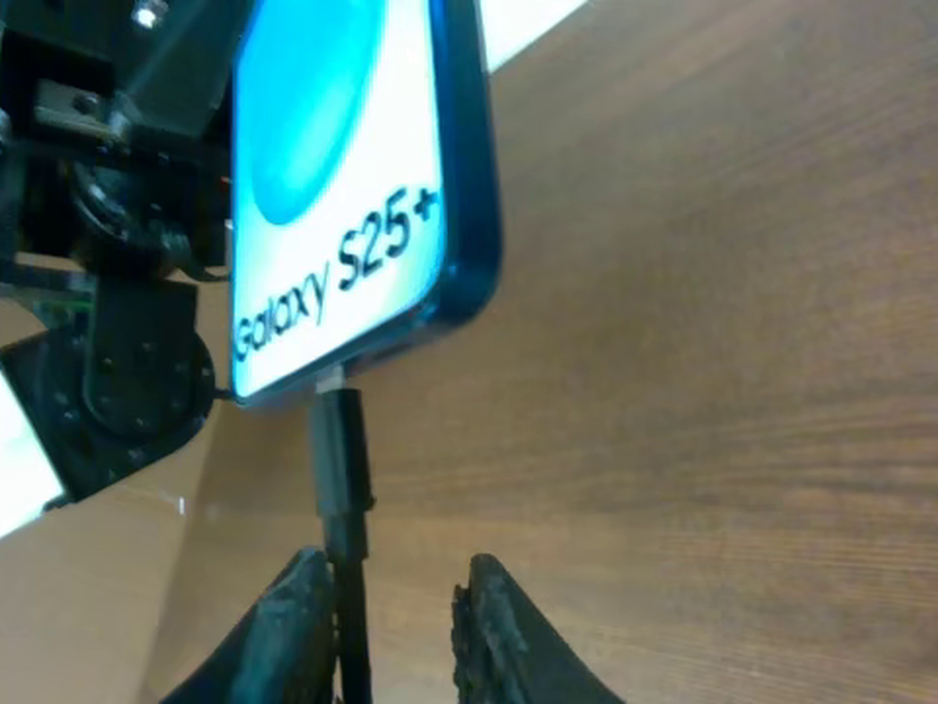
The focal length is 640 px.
**Vertically, in the gripper's view, how far is the phone at pixel x=366, y=186 from the jaws' center line? Use a full sentence.**
Relative to where the jaws point in the wrist view, the phone at pixel x=366, y=186 is 5.5 cm up.

**In the left-right direction, how far is the phone at pixel x=366, y=186 from the fingers? Use a full sentence.**
The lateral offset of the phone at pixel x=366, y=186 from the gripper fingertips is 0.5 cm left.

**camera to the phone at pixel x=366, y=186 distance pls
Use a full sentence.**
The phone at pixel x=366, y=186 sits 8.8 cm from the camera.

